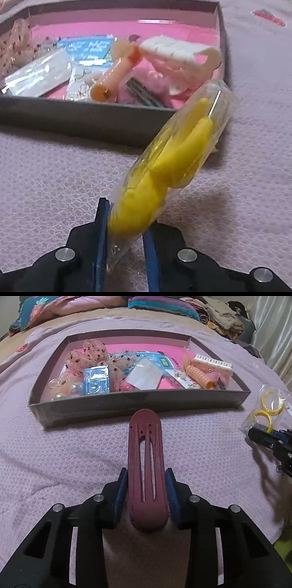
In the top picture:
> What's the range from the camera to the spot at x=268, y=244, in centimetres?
approximately 11.8 cm
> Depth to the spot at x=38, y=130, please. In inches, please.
approximately 7.4 in
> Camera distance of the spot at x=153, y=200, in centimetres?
approximately 8.7 cm
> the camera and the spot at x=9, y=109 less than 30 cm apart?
yes
